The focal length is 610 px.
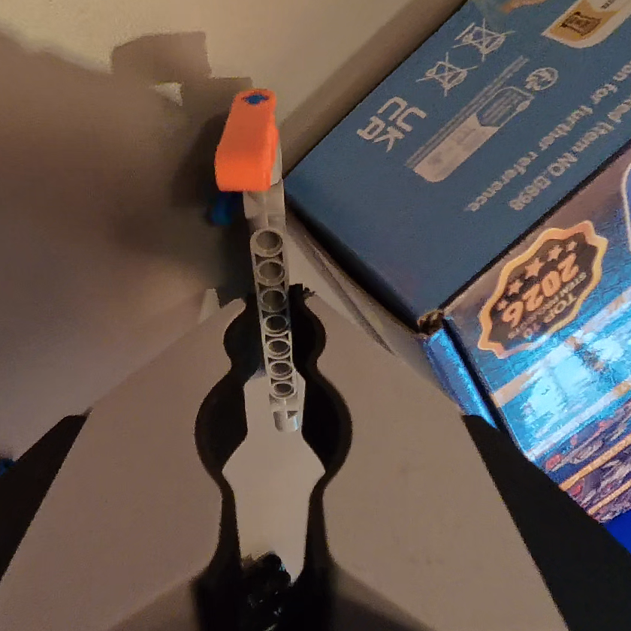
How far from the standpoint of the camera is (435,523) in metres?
0.08

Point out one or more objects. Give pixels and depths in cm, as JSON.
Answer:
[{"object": "grey holed beam", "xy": [276, 324], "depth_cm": 13.8}]

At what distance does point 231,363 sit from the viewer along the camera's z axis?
106mm

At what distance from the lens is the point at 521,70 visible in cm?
12.9

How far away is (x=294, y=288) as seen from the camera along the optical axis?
134 mm

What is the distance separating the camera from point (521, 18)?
0.444 feet
